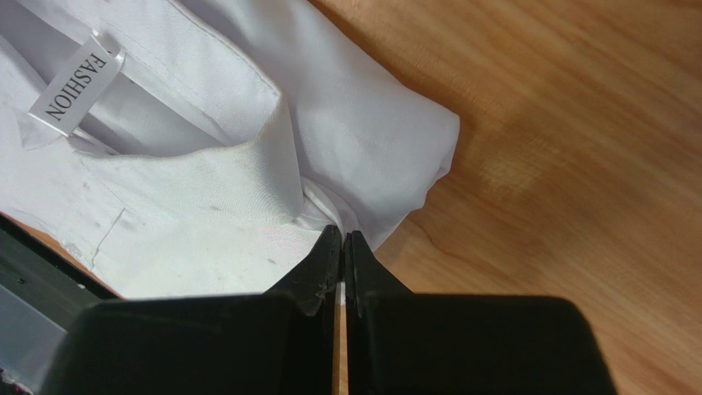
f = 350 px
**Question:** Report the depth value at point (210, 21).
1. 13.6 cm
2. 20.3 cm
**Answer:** 1.

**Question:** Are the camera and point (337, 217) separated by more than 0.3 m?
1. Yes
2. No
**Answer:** 2.

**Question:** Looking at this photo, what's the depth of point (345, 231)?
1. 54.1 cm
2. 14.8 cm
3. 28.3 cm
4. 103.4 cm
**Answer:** 2.

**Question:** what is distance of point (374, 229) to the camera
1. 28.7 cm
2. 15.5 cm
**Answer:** 2.

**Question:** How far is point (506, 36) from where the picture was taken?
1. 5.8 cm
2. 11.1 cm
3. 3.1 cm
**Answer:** 2.

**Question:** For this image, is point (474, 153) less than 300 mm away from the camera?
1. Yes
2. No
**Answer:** 1.

